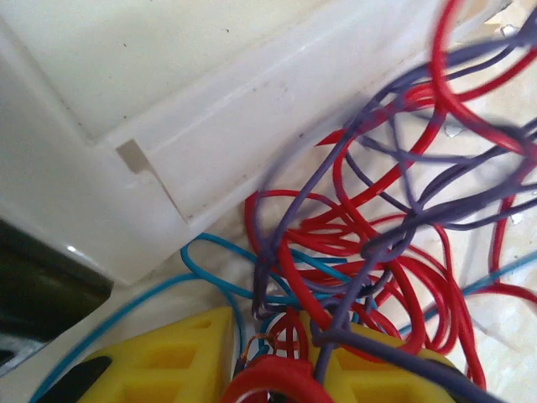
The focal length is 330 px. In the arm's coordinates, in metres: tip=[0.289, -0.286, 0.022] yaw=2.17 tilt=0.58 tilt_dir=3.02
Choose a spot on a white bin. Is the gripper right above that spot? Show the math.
White bin: at (210, 142)
Spot straight below the gripper: (260, 320)
Offset right in the image ≈ -0.024 m
Offset up in the image ≈ 0.046 m
Image right, in the arm's axes = (cos(yaw), sin(yaw)) = (cos(2.17), sin(2.17)) = (-0.564, 0.826)
Image up, in the arm's axes = (-sin(yaw), cos(yaw)) = (-0.826, -0.564)
Move = offset right × image right + offset up × image up = -0.024 × (-0.564, 0.826) + 0.046 × (-0.826, -0.564) = (-0.024, -0.046) m
New position = tip + move = (0.289, -0.286) + (-0.024, -0.046) = (0.265, -0.332) m
Distance to move = √((-0.024)² + (-0.046)²) = 0.052 m
Lined up (within 0.02 m)? 0.052 ≥ 0.02, so no
